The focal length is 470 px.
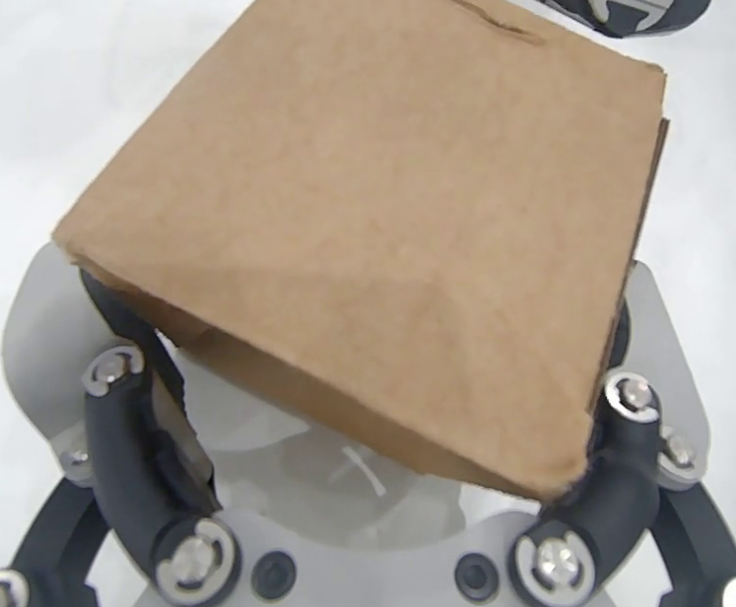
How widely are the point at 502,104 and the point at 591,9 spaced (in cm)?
4.9

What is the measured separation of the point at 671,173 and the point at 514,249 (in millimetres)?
163

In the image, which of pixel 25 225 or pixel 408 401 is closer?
pixel 408 401

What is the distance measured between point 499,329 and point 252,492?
93 millimetres

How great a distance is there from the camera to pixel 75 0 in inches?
6.44

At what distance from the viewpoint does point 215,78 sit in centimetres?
7.6

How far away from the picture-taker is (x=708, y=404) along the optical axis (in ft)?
0.533

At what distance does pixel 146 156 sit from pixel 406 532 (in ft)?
0.381

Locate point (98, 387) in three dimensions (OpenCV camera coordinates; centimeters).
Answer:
(-4.4, 1.4, 7.9)

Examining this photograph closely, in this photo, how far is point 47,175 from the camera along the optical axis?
0.145m

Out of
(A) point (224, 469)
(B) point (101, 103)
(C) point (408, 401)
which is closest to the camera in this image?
(C) point (408, 401)

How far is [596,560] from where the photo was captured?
0.212ft

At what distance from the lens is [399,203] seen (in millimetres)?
73

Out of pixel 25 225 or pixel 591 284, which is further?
pixel 25 225

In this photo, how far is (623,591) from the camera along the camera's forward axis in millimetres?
141

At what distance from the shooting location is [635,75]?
0.094 m

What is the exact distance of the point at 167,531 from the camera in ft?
0.217

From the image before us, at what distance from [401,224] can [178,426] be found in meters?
0.053

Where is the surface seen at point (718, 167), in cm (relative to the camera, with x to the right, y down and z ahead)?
(15.6, -6.0, 19.5)

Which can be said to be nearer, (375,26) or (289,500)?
(375,26)

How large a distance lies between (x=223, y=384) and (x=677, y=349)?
0.114 metres

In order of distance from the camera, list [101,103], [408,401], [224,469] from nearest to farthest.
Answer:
[408,401] < [224,469] < [101,103]

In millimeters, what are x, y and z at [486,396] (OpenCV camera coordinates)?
(16, 13, 66)
